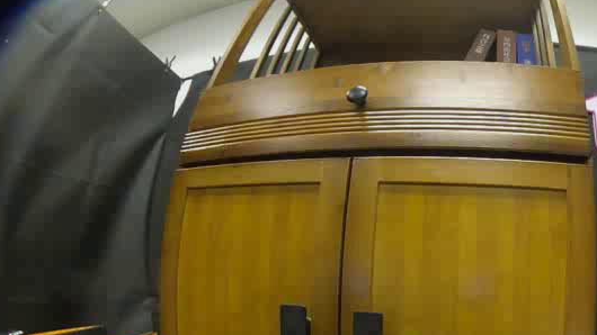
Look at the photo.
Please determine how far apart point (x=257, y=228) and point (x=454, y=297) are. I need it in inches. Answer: 10.6in.
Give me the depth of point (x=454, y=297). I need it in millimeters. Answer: 331mm.
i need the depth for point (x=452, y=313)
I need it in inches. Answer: 12.8in.
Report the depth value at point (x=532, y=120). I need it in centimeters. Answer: 37.0cm.
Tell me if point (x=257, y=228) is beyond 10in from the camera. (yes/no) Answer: Yes.
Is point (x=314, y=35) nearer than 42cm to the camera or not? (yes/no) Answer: No.
